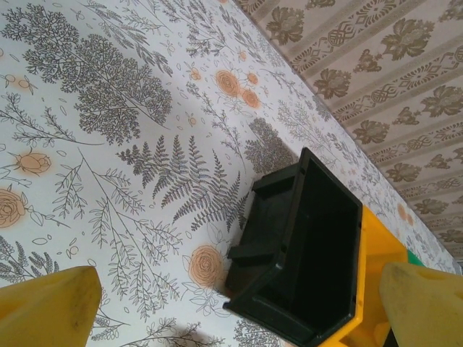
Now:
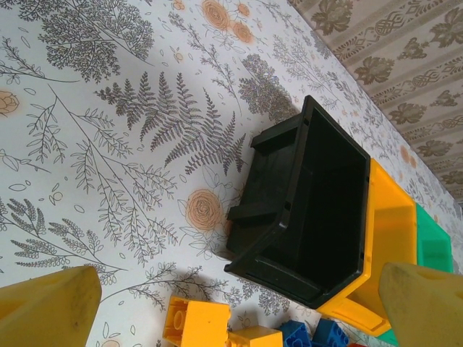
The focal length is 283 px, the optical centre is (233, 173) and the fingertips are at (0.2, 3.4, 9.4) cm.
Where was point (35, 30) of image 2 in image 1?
[72, 100]
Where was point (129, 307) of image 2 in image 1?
out of view
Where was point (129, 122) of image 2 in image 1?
[144, 181]
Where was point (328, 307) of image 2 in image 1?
out of view
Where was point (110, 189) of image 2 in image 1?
[121, 244]
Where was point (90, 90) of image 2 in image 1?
[113, 152]
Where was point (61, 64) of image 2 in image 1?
[90, 129]
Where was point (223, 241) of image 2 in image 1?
[222, 296]
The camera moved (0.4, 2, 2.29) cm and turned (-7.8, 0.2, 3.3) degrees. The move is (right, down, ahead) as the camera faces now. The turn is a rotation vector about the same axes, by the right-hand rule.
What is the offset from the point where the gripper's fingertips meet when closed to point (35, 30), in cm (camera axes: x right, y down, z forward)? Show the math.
Match in image 1: (72, 100)
Lens distortion: small
With the camera's turn undone = (72, 100) rotated by (7.8, -0.2, -3.3) degrees = (58, 67)
Parallax in y = 67 - 30 = 37 px
Pixels from centre = 67 - 173 = -106 px
Depth = (focal length × move down - pixels from centre × move ahead) / parallax = (283 × 2 - (-106) × 2.29) / 37 = (566 - (-242.74)) / 37 = 808.74 / 37 = 21.9 cm
Right of the camera ≈ -15.6 cm
Down from the camera ≈ -11.3 cm
Offset = (right, down, depth) - fingertips = (-15.6, -11.3, 21.9) - (0.2, 3.4, 9.4) = (-15.8, -14.7, 12.5) cm
Between the fingers? no
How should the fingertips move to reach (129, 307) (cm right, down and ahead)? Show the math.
Match in image 1: out of view, so can't triangulate
Depth ≈ 21.0 cm
Right of the camera ≈ -7.9 cm
Down from the camera ≈ 10.0 cm
Offset = (right, down, depth) - fingertips = (-7.9, 10.0, 21.0) - (0.2, 3.4, 9.4) = (-8.1, 6.6, 11.6) cm
Between the fingers? no
